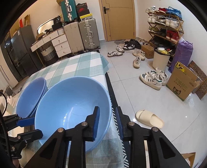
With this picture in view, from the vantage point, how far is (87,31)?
1142mm

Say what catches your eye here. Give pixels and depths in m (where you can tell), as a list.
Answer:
- cardboard box (181, 85)
- bin (160, 59): 0.739 m
- darker bowl (31, 93)
- slipper (148, 118): 0.500 m

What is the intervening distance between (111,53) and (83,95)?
1.170 metres

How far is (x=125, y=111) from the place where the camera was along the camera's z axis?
62.3 cm

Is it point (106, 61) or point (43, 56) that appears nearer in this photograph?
point (106, 61)

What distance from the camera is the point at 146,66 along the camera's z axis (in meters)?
0.949

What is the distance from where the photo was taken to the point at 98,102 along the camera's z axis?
0.163 metres

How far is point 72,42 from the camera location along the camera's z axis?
4.050 feet

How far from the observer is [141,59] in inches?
40.05

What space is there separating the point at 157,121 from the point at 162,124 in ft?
0.203

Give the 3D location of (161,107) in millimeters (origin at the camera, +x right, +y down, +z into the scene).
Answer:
(485, 166, 578)

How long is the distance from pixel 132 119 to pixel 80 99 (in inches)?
20.01

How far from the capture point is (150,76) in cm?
70.9

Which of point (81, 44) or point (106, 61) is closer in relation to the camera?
point (106, 61)

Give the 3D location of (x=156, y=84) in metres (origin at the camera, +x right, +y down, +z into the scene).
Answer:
(0.475, -0.053, 0.654)

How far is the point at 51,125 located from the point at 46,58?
1.844 m

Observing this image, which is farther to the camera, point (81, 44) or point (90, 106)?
point (81, 44)

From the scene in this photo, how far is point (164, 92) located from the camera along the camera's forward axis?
2.185 ft
